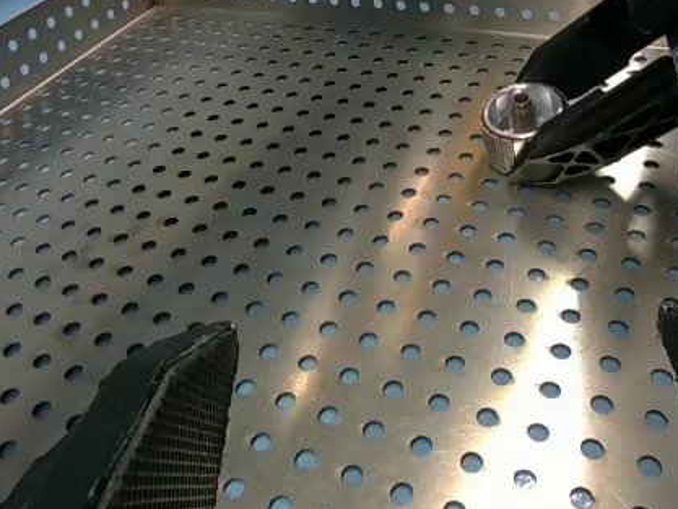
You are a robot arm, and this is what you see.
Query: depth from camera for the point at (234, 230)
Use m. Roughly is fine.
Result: 0.27 m
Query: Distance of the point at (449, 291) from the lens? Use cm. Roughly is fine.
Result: 23 cm
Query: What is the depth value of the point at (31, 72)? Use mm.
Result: 364 mm
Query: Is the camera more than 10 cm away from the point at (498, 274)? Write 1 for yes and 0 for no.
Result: 1
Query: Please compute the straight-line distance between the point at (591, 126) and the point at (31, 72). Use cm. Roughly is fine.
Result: 30 cm
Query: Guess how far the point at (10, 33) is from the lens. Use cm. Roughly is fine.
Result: 35 cm
